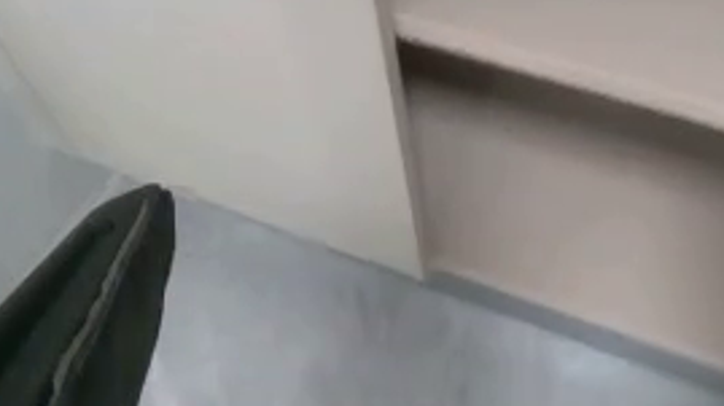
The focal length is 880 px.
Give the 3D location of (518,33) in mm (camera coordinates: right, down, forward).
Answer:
(99, -107, 551)

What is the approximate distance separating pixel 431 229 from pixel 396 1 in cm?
28.7

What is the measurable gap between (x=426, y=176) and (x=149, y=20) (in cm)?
29.6

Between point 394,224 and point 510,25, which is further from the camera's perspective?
point 394,224

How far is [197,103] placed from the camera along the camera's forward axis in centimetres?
73.7

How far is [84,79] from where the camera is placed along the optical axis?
31.53 inches

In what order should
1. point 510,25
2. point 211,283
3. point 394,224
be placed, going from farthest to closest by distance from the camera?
point 211,283
point 394,224
point 510,25

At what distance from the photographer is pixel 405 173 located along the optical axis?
67.2 centimetres

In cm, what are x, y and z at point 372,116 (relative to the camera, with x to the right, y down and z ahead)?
(0.9, -6.1, 63.1)

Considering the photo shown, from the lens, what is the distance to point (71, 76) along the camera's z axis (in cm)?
80.8

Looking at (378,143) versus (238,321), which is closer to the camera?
(378,143)

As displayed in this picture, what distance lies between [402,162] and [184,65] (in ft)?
0.610

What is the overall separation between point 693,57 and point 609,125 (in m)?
0.306

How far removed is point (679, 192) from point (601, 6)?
286 mm

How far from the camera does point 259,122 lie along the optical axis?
0.713 meters

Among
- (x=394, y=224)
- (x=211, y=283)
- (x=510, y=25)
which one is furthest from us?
(x=211, y=283)

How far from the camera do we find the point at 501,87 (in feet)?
2.869

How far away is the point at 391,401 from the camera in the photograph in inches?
33.81

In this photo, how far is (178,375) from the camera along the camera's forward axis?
2.993 ft

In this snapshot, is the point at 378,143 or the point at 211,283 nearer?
the point at 378,143

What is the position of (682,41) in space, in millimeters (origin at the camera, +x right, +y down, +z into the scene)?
(200, -101, 533)

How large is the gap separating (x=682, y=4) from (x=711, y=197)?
27.6cm

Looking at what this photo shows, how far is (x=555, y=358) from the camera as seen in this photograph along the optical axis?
85.5 cm
